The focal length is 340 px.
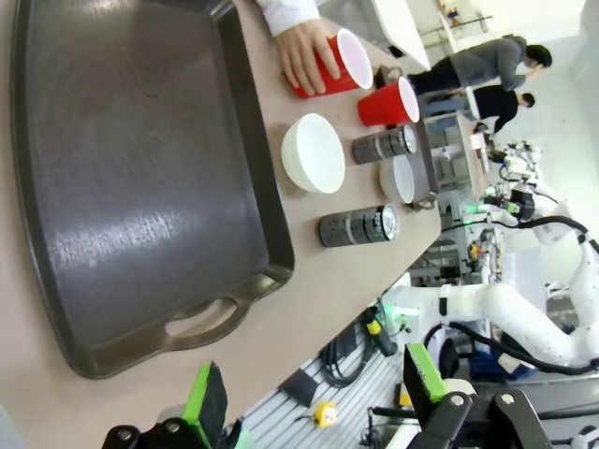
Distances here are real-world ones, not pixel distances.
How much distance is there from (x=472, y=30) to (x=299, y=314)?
423.6 centimetres

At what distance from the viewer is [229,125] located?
38.5 cm

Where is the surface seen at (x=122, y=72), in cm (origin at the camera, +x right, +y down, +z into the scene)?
(-17.2, -15.2, 27.4)

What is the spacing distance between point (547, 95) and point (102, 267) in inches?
209.09

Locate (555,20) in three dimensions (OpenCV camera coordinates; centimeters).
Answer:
(290.8, -238.0, 248.6)

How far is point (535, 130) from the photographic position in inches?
151.43

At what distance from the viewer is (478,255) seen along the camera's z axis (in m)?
2.273

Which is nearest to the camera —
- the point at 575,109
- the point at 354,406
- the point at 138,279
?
the point at 138,279

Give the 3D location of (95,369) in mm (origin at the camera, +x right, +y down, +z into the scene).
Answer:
(-157, 108, 214)

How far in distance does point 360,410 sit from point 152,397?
0.739 metres

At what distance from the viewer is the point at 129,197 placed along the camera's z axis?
27.7 centimetres

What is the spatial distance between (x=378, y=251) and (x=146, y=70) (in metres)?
0.533

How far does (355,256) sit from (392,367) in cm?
62.5

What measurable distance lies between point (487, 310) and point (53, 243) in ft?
3.152

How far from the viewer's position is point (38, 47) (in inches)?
7.91

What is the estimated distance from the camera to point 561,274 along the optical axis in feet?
10.558

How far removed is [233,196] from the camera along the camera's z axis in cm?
38.0

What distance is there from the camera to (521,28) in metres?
2.801

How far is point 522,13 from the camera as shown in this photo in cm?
270.1

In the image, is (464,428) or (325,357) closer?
(464,428)

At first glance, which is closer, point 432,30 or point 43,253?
point 43,253

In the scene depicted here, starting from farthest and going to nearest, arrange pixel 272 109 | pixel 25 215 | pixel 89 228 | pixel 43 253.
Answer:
1. pixel 272 109
2. pixel 89 228
3. pixel 43 253
4. pixel 25 215

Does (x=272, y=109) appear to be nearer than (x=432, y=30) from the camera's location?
Yes
